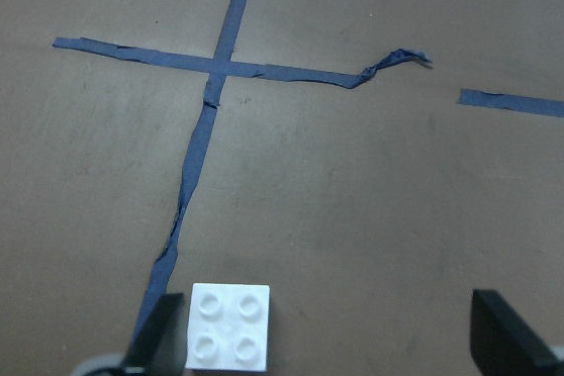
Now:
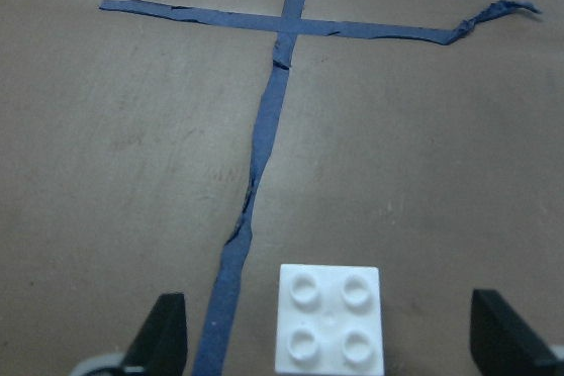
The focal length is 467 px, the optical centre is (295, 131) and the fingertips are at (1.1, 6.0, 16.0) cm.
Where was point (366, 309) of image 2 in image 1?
[256, 319]
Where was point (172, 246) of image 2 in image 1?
[111, 263]
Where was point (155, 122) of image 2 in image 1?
[100, 155]
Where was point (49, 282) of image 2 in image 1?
[8, 294]
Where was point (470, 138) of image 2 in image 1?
[361, 173]
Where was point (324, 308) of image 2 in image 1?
[225, 318]
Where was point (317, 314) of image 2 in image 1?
[219, 323]
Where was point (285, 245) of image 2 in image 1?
[203, 263]
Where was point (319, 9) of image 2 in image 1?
[247, 52]
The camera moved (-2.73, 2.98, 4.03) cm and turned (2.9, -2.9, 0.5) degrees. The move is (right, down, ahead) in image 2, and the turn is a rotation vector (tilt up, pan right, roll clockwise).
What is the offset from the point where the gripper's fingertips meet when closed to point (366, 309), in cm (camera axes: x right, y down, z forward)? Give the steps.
Match in image 1: (256, 319)
Lens distortion: small
Without the rotation = (256, 319) rotated by (-2.9, 2.9, -0.5) degrees = (281, 347)
Shift in x = 281 − 366 = -85 px
Pixels from centre = 281 − 295 = -14 px
Depth = (focal length × move right − pixels from centre × move ahead) / shift = (467 × (-2.73) − (-14) × 4.03) / (-85) = (-1274.91 − (-56.42)) / (-85) = -1218.49 / (-85) = 14.3 cm
Right of the camera = (x − centre x) × depth / focal length = (366 − 295) × 14.3 / 467 = 2.2 cm
Down from the camera = (y − centre y) × depth / focal length = (309 − 131) × 14.3 / 467 = 5.5 cm
From the fingertips = (right, down, depth) − fingertips = (2.2, 5.5, 14.3) − (1.1, 6.0, 16.0) = (1.1, -0.5, -1.7) cm
Would closing now pinch that exact spot? yes
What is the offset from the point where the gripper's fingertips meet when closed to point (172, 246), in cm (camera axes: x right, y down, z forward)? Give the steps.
Match in image 1: (111, 263)
Lens distortion: small
Without the rotation = (111, 263) rotated by (-2.9, 2.9, -0.5) degrees = (136, 288)
Shift in y = 288 − 246 = 42 px
Pixels from centre = 288 − 131 = 157 px
Depth = (focal length × move down − pixels from centre × move ahead) / shift = (467 × 2.98 − 157 × 4.03) / 42 = (1391.66 − 632.71) / 42 = 758.95 / 42 = 18.1 cm
Right of the camera = (x − centre x) × depth / focal length = (172 − 295) × 18.1 / 467 = -4.8 cm
Down from the camera = (y − centre y) × depth / focal length = (246 − 131) × 18.1 / 467 = 4.5 cm
From the fingertips = (right, down, depth) − fingertips = (-4.8, 4.5, 18.1) − (1.1, 6.0, 16.0) = (-5.9, -1.5, 2.1) cm
Would closing now pinch that exact spot? no
